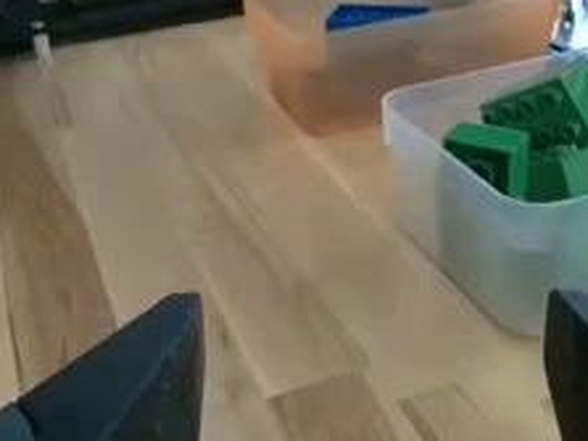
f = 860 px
- the spot at pixel (386, 175) observed depth: 47.6cm
- camera-to-spot at pixel (526, 384) distance: 32.8cm
- the spot at pixel (6, 236) minus the spot at pixel (185, 437) depth: 34.7cm
